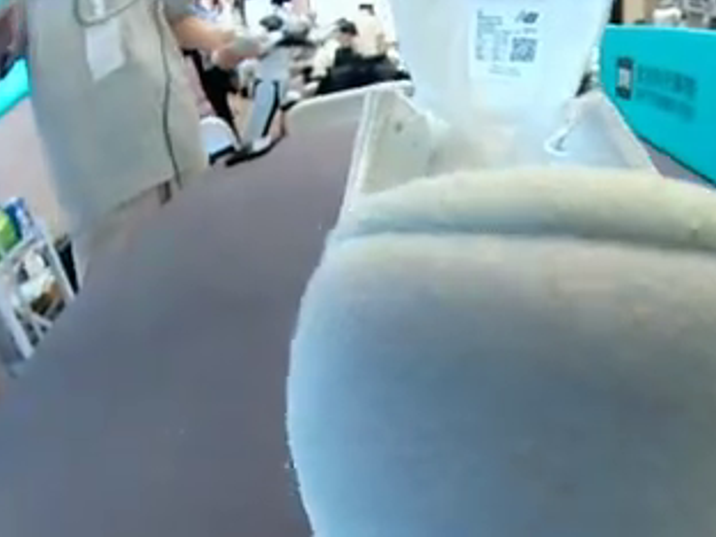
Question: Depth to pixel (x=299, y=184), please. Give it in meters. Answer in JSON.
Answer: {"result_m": 0.546}

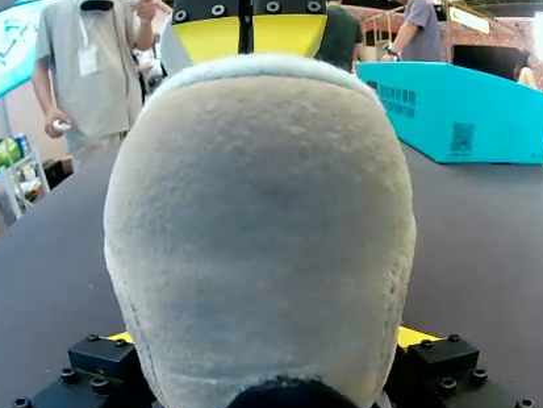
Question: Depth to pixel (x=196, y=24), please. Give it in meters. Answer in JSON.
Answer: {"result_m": 0.066}

